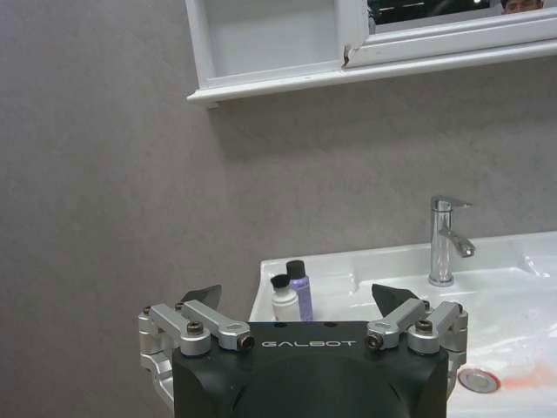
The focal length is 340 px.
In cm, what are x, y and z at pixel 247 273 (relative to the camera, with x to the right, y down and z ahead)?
(-7.8, 14.5, 83.5)

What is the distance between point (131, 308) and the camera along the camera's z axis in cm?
87.6

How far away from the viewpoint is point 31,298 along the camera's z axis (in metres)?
0.886

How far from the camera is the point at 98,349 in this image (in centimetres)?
90.9

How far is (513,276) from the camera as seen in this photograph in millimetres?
728

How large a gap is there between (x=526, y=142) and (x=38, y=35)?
1.084m

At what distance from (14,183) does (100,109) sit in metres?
0.290

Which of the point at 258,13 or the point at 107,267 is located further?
the point at 107,267

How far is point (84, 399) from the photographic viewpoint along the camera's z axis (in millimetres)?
950

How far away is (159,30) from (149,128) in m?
0.209

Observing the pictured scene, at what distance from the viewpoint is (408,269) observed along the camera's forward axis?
77.7cm

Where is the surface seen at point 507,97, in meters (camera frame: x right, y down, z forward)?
(0.480, -0.244, 0.712)

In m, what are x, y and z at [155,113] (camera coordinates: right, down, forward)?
(-0.278, -0.225, 0.764)

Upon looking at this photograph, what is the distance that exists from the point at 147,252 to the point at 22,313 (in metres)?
0.398

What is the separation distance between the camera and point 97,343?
905mm

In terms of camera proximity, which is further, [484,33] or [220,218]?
[220,218]

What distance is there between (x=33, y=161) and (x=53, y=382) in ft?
2.001

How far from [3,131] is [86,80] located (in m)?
0.240

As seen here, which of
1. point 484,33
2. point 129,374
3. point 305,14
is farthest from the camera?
point 129,374

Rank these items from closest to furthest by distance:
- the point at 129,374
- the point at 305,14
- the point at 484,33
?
the point at 484,33, the point at 305,14, the point at 129,374

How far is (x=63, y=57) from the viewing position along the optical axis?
0.748 meters

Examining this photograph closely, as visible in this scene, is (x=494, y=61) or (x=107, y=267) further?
(x=107, y=267)

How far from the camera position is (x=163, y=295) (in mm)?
862
